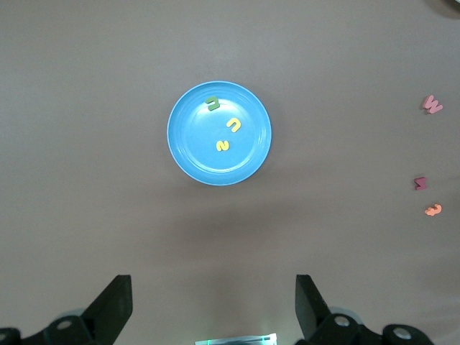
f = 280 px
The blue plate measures 20cm across.
